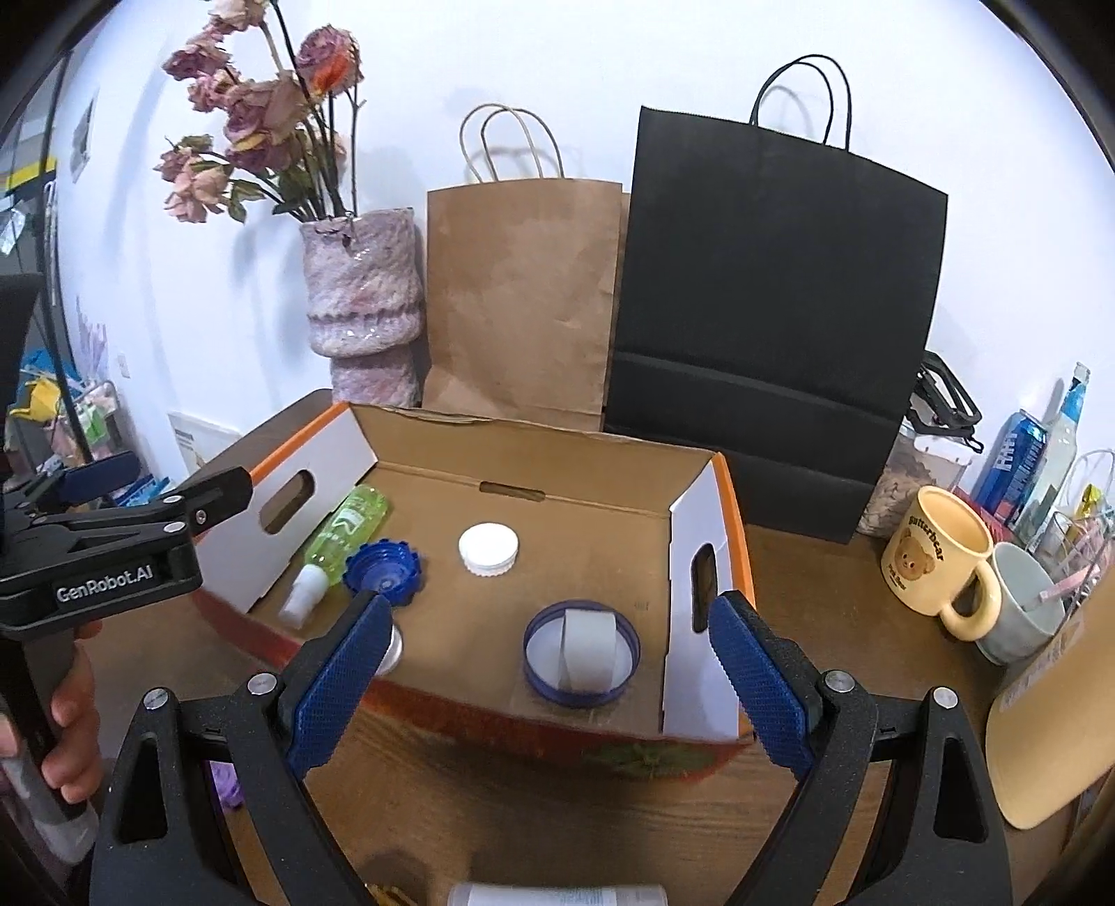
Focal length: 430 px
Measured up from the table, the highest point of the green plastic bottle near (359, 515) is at 37 mm.
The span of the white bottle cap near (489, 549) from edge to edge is 41 mm.
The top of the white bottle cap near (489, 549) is 22 mm above the table.
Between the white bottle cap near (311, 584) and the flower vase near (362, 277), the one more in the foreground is the white bottle cap.
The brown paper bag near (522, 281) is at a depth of 356 mm.
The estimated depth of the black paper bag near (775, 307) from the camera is 263 mm.
